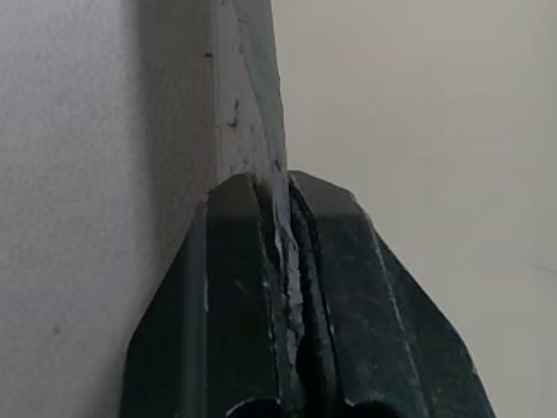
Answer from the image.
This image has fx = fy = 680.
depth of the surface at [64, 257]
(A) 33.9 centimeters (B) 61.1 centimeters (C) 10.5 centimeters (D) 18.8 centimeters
(C)
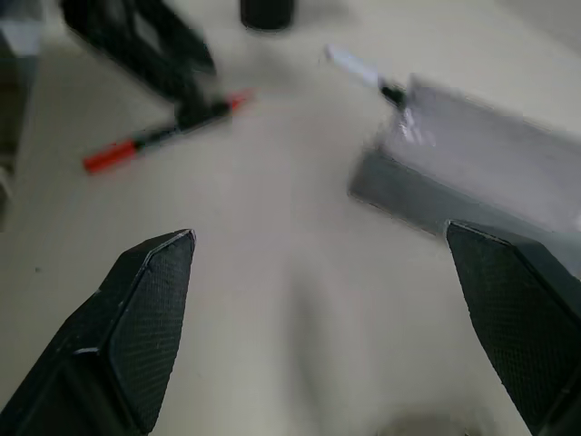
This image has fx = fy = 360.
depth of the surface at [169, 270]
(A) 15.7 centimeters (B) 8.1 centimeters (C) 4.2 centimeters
(B)
